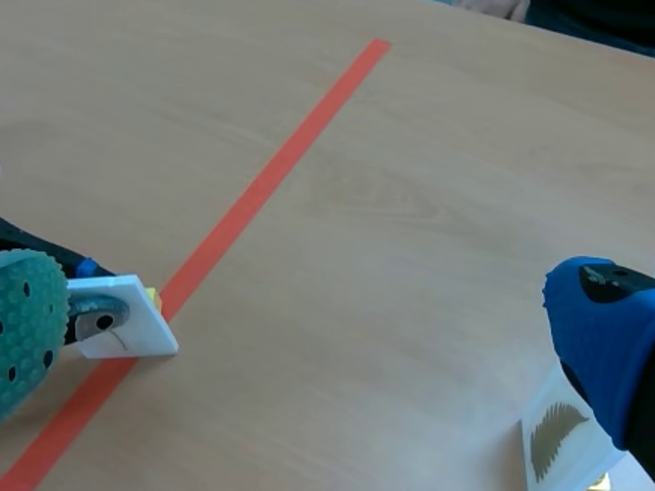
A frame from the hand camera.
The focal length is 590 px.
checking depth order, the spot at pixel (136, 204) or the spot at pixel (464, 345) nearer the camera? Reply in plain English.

The spot at pixel (464, 345) is in front.

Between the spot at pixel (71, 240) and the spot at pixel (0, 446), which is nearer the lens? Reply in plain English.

The spot at pixel (0, 446) is in front.

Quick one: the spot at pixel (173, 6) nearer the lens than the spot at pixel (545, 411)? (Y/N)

N

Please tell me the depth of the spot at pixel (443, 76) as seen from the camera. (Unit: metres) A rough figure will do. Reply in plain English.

It's about 0.55 m away.

